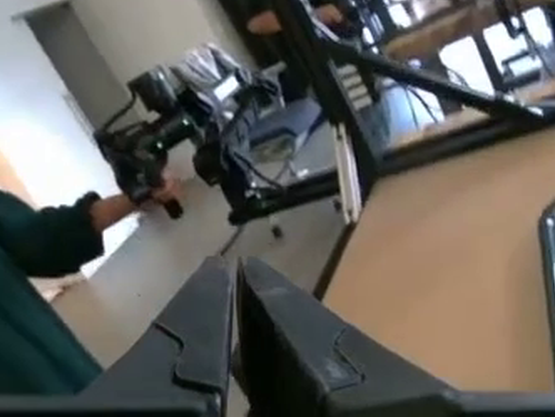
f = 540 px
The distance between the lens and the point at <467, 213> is 71 cm.
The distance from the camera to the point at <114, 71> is 487 cm.
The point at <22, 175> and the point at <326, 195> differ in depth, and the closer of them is the point at <326, 195>.
